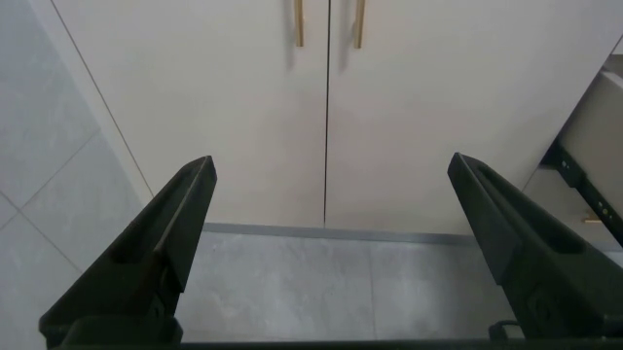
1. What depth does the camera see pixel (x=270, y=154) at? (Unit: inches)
24.1
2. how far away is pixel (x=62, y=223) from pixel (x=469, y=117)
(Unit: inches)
27.5
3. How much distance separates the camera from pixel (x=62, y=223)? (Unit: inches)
20.3
